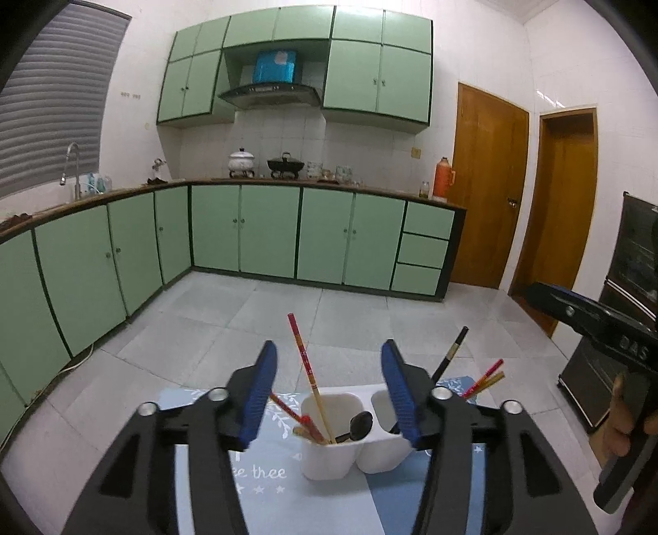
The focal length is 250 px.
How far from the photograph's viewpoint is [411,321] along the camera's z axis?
1.630m

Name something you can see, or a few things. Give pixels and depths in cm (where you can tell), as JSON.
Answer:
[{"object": "dark spoon", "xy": [358, 424], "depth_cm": 23.2}, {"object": "white two-compartment utensil holder", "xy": [329, 461], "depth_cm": 22.3}, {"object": "blue placemat", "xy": [272, 473], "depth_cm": 25.8}, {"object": "black chopstick", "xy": [450, 354], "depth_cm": 24.9}, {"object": "red chopstick", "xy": [302, 354]}]

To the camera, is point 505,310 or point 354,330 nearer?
point 354,330

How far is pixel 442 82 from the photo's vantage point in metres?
1.612

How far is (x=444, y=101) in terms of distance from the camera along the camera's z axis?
5.570 ft

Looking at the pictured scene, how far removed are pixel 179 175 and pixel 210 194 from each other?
91.8 cm

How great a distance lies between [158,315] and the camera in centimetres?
133.7

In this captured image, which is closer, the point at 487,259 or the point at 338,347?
the point at 338,347

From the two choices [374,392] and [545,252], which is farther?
[545,252]

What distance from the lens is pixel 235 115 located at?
6.278ft

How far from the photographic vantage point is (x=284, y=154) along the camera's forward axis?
177.3 centimetres

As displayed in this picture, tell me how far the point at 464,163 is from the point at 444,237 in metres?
0.906

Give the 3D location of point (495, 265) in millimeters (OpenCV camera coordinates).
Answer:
(1789, -152, 2280)

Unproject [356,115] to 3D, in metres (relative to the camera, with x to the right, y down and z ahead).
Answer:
(0.203, -1.223, 1.585)

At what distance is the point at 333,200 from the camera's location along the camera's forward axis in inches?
65.81

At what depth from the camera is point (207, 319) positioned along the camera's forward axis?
1.395 meters

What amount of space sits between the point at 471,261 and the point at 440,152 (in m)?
1.132

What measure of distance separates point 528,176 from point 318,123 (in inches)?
85.24
